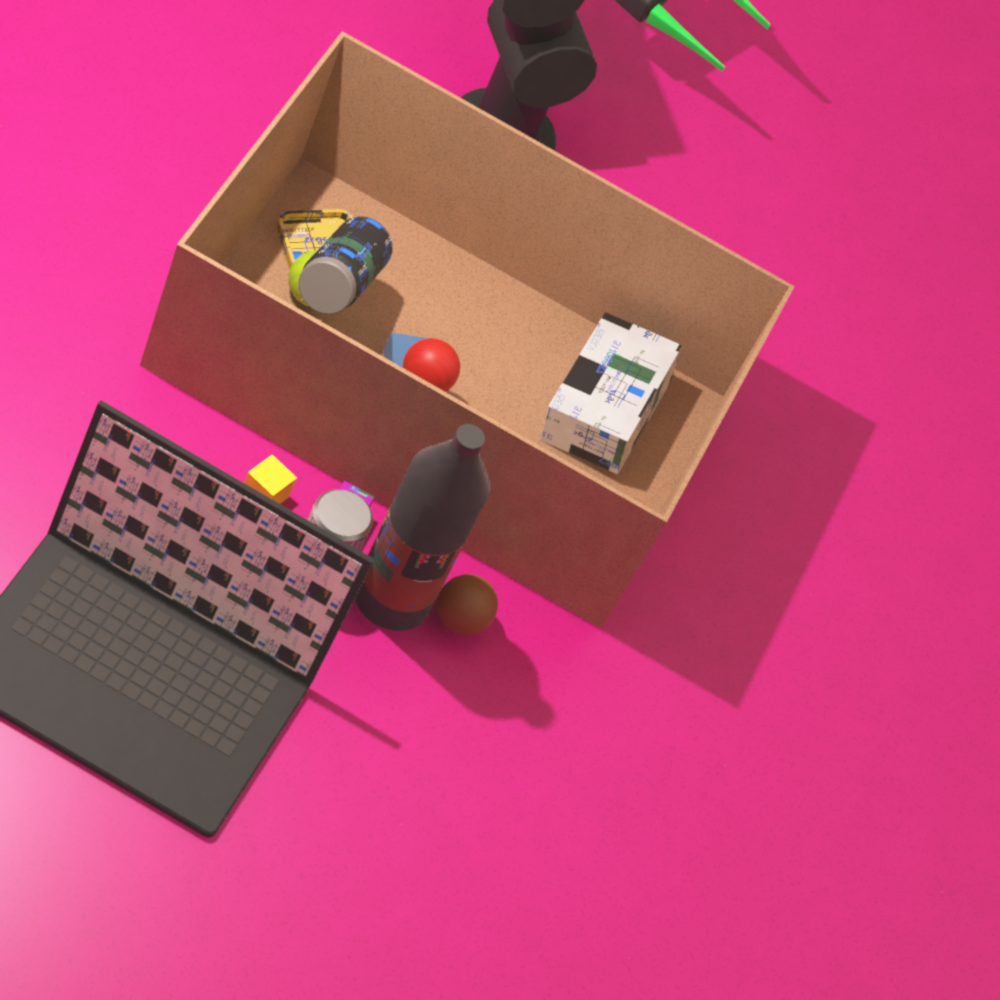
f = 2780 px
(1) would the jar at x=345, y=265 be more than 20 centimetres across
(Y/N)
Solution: N.
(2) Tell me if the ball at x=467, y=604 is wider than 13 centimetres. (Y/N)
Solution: N.
